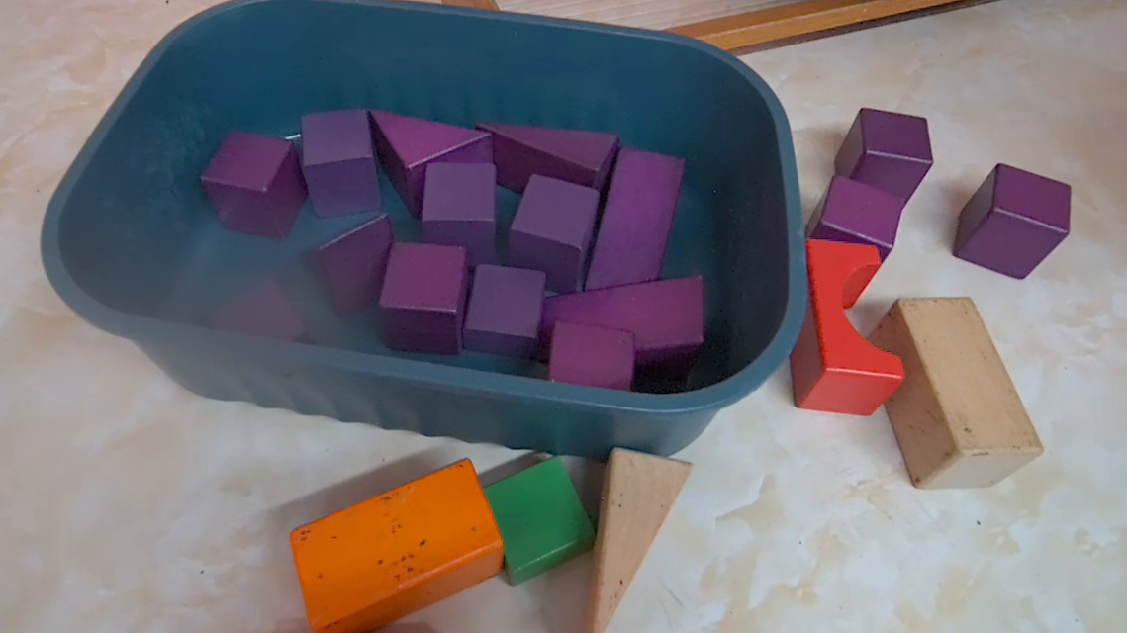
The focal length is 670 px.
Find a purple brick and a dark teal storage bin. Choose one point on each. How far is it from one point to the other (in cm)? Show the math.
Purple brick: at (1015, 218), depth ≈ 27.1 cm
Dark teal storage bin: at (270, 56), depth ≈ 28.4 cm
Offset across the image ≈ 31.6 cm
Depth offset = 28.4 − 27.1 = 1.3 cm
Straight-line distance = √(offset across the image² + depth offset²) = √(31.6² + 1.3²) = 31.6 cm
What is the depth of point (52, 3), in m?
0.384
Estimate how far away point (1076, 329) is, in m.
0.276
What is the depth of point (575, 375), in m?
0.225
